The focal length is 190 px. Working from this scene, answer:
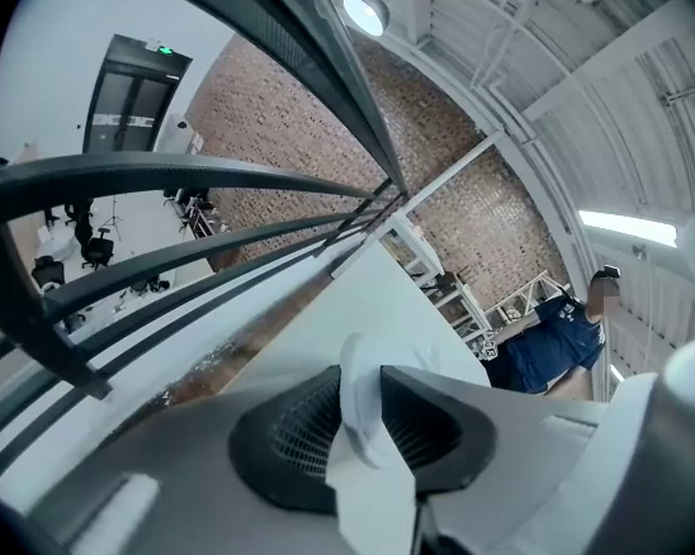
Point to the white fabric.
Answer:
(368, 488)

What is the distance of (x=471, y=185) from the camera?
218.4cm

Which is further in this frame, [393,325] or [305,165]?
[305,165]

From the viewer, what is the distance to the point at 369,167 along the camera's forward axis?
2525 mm

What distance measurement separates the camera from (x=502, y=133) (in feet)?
5.465

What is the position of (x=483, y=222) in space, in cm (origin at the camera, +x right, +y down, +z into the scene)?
(192.1, -78.6, 228.8)

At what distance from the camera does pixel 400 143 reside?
2.277 m

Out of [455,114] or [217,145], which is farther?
[217,145]

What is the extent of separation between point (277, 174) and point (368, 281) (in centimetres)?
25.7

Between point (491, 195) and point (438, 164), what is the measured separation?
872 mm

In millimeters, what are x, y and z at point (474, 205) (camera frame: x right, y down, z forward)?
(1767, -1006, 2259)

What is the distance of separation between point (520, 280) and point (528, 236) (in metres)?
0.704

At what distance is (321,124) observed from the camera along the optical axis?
244.7cm

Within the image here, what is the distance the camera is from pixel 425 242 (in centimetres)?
170.9

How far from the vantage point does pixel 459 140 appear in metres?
2.017

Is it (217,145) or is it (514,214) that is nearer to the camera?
(514,214)

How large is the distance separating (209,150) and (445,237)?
474.4 cm

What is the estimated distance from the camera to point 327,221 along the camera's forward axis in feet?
2.798
